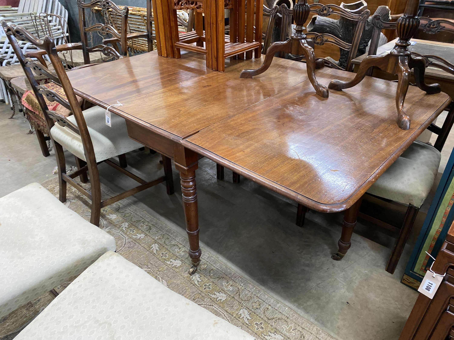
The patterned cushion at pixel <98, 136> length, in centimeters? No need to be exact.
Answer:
45
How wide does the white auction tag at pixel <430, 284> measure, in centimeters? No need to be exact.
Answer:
5
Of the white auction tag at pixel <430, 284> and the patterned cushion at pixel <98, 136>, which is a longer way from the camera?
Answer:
patterned cushion
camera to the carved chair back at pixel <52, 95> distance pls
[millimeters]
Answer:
1815
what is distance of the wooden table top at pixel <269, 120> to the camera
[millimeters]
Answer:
1566
